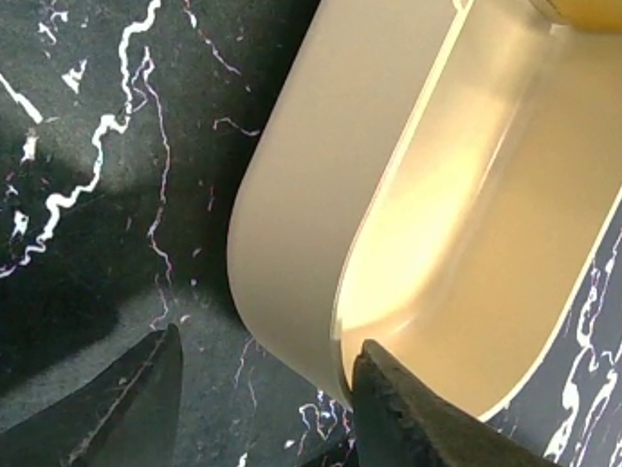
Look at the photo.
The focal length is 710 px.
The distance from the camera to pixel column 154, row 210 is 151mm.
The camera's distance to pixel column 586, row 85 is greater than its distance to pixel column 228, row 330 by 36mm.
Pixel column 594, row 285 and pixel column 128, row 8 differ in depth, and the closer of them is pixel column 128, row 8.
